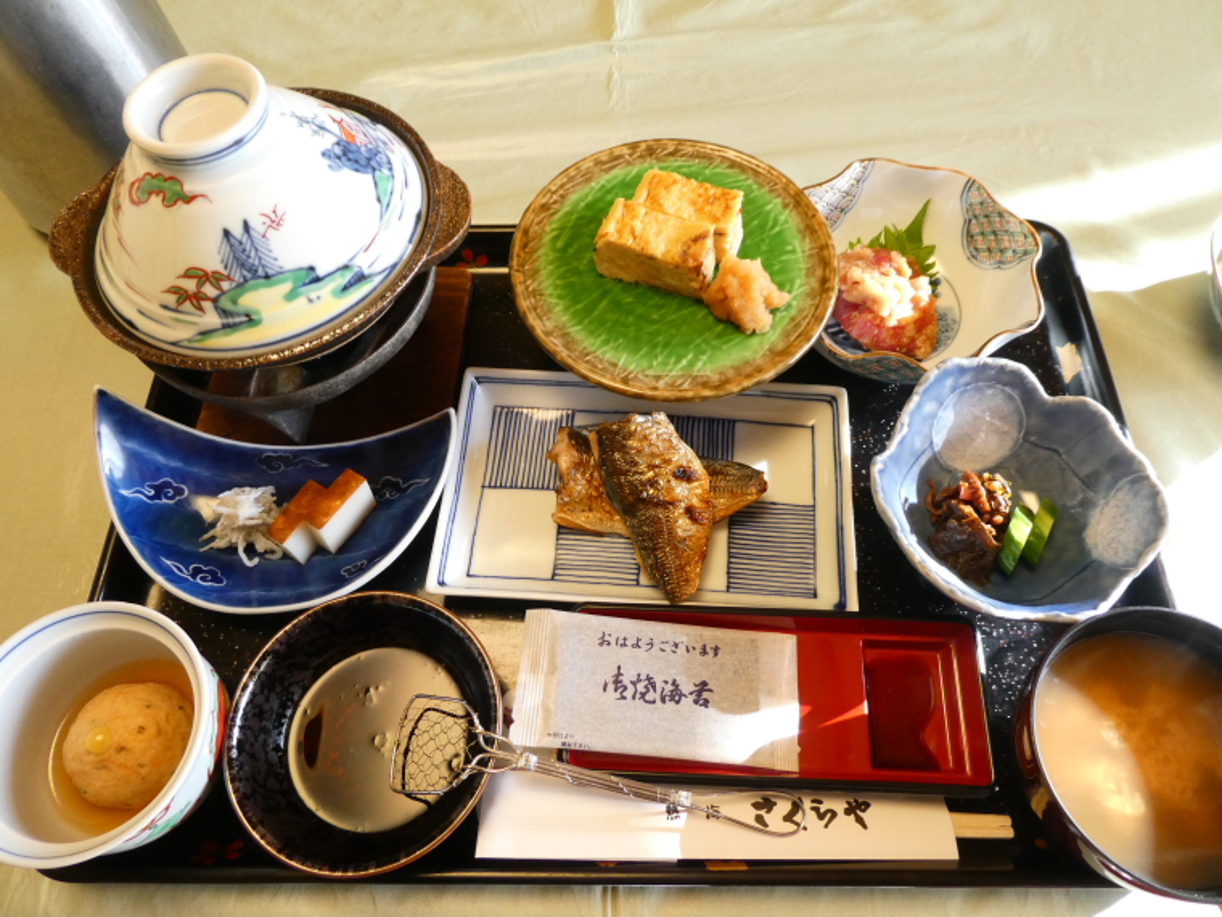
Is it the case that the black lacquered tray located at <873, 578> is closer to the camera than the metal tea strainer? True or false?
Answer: false
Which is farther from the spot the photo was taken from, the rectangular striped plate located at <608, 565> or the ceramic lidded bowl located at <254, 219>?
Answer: rectangular striped plate
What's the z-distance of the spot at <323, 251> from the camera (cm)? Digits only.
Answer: 35.2
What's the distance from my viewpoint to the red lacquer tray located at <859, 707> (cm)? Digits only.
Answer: 36.8
